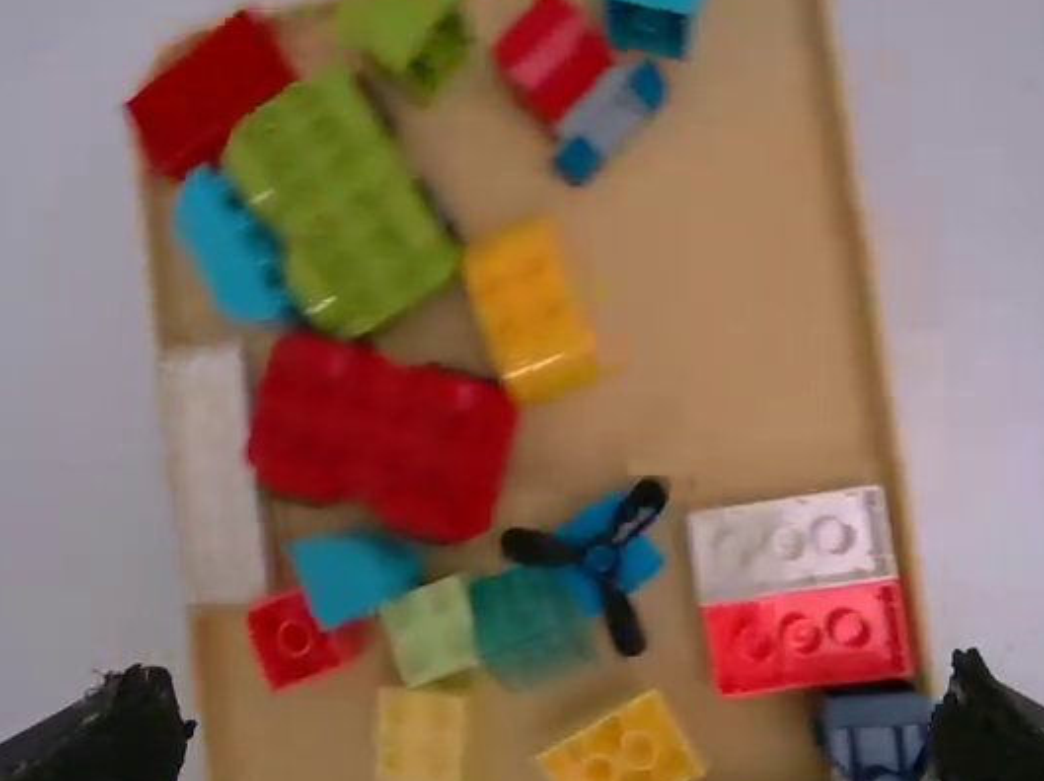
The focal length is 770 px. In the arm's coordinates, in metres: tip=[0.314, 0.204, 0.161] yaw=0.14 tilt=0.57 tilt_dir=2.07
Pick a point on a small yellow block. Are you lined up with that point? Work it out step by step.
Small yellow block: pixel (632, 758)
Spot straight below the gripper: (661, 572)
Error right in the image ≈ -0.010 m
Error up in the image ≈ -0.062 m
Image right, in the arm's axes = (cos(yaw), sin(yaw)) = (cos(0.14), sin(0.14)) = (0.990, 0.140)
Image up, in the arm's axes = (-sin(yaw), cos(yaw)) = (-0.140, 0.990)
Move = error right × image right + error up × image up = -0.010 × (0.990, 0.140) + (-0.062) × (-0.140, 0.990) = (-0.001, -0.063) m
Goal = tip + move = (0.314, 0.204) + (-0.001, -0.063) = (0.313, 0.141) m
Distance to move = √((-0.001)² + (-0.063)²) = 0.063 m
Lined up (within 0.02 m)? 0.063 ≥ 0.02, so no
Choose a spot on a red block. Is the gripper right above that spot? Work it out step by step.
Red block: pixel (350, 426)
Spot straight below the gripper: (661, 572)
Error right in the image ≈ -0.107 m
Error up in the image ≈ 0.051 m
Image right, in the arm's axes = (cos(yaw), sin(yaw)) = (cos(0.14), sin(0.14)) = (0.990, 0.140)
Image up, in the arm's axes = (-sin(yaw), cos(yaw)) = (-0.140, 0.990)
Move = error right × image right + error up × image up = -0.107 × (0.990, 0.140) + 0.051 × (-0.140, 0.990) = (-0.113, 0.036) m
Goal = tip + move = (0.314, 0.204) + (-0.113, 0.036) = (0.201, 0.240) m
Distance to move = √((-0.113)² + 0.036²) = 0.119 m
Lined up (within 0.02 m)? 0.119 ≥ 0.02, so no
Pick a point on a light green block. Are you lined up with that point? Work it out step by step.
Light green block: pixel (429, 626)
Spot straight below the gripper: (661, 572)
Error right in the image ≈ -0.080 m
Error up in the image ≈ -0.019 m
Image right, in the arm's axes = (cos(yaw), sin(yaw)) = (cos(0.14), sin(0.14)) = (0.990, 0.140)
Image up, in the arm's axes = (-sin(yaw), cos(yaw)) = (-0.140, 0.990)
Move = error right × image right + error up × image up = -0.080 × (0.990, 0.140) + (-0.019) × (-0.140, 0.990) = (-0.077, -0.030) m
Goal = tip + move = (0.314, 0.204) + (-0.077, -0.030) = (0.237, 0.174) m
Distance to move = √((-0.077)² + (-0.030)²) = 0.083 m
Lined up (within 0.02 m)? 0.083 ≥ 0.02, so no
